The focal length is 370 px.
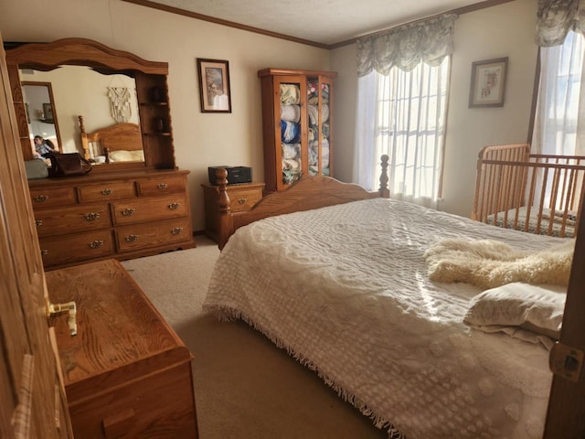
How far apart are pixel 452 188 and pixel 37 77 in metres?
4.08

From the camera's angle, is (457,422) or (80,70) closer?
(457,422)

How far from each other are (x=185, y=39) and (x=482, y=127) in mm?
3152

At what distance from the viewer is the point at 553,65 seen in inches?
120

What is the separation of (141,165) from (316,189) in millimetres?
2139

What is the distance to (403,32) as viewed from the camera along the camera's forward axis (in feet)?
12.9

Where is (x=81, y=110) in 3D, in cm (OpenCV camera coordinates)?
(-198, -103, 351)

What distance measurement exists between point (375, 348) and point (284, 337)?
1.94 feet

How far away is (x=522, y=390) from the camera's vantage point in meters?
1.03

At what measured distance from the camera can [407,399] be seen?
4.32ft

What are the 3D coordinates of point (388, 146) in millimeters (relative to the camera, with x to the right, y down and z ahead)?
(1133, -862, 4426)

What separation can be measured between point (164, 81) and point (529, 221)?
141 inches

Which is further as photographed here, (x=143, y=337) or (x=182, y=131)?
(x=182, y=131)

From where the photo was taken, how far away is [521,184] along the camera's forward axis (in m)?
3.16

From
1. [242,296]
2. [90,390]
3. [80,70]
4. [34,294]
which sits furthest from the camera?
[80,70]

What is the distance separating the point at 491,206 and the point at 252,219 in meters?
2.18

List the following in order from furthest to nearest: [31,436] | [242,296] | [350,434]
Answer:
[242,296], [350,434], [31,436]

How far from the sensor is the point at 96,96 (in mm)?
3572

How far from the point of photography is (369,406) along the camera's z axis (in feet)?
4.78

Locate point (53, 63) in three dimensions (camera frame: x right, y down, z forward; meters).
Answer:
(-2.06, -1.35, 3.22)

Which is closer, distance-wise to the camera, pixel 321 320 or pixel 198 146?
pixel 321 320

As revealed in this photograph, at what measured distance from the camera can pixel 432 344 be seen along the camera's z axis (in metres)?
1.24

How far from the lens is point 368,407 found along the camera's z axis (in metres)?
1.47
